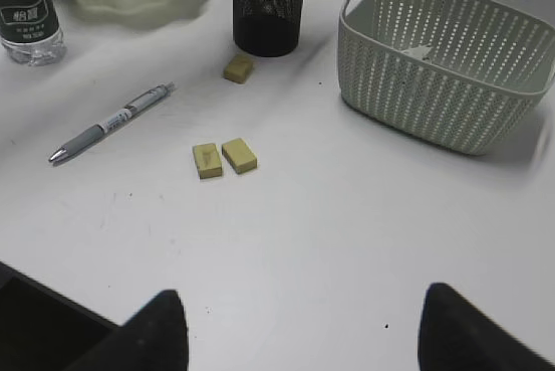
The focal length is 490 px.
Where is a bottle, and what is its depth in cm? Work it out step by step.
Location: (31, 35)
Opposite edges: (0, 38), (57, 19)
Apparent size = sqrt((57 - 0)^2 + (38 - 19)^2) = 60 px
Physical size ≈ 5.8 cm
Depth = focal length * physical size / apparent size = 490 * 5.8 / 60 = 47.4 cm
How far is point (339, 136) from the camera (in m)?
0.501
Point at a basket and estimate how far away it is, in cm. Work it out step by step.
Location: (451, 72)
Opposite edges: (339, 25), (538, 100)
Apparent size = sqrt((538 - 339)^2 + (100 - 25)^2) = 213 px
Physical size ≈ 19.1 cm
Depth = focal length * physical size / apparent size = 490 * 19.1 / 213 = 43.9 cm
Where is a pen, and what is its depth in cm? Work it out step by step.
Location: (95, 133)
Opposite edges: (50, 162), (173, 83)
Apparent size = sqrt((173 - 50)^2 + (162 - 83)^2) = 146 px
Physical size ≈ 14.8 cm
Depth = focal length * physical size / apparent size = 490 * 14.8 / 146 = 49.7 cm
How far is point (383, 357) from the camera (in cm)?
35.9
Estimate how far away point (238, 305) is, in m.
0.373
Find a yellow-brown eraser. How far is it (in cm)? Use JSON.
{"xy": [236, 151], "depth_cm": 45.8}
